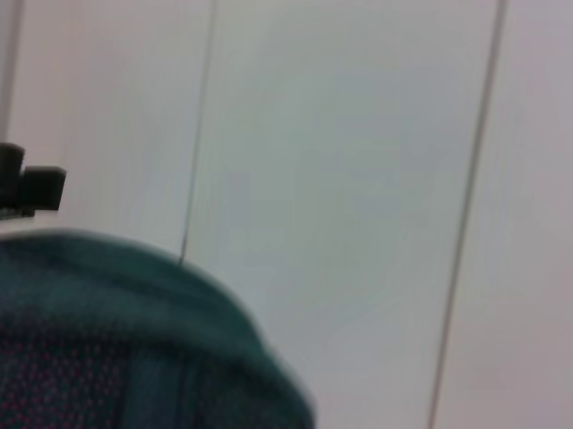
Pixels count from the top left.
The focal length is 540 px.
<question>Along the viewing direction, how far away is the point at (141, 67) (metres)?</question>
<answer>0.814 meters.</answer>
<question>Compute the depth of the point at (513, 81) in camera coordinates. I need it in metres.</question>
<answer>0.436 meters.</answer>
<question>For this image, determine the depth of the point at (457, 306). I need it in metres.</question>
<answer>0.461 meters.</answer>
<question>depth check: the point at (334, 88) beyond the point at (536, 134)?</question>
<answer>Yes.</answer>
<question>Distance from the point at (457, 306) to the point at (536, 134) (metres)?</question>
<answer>0.153 meters.</answer>
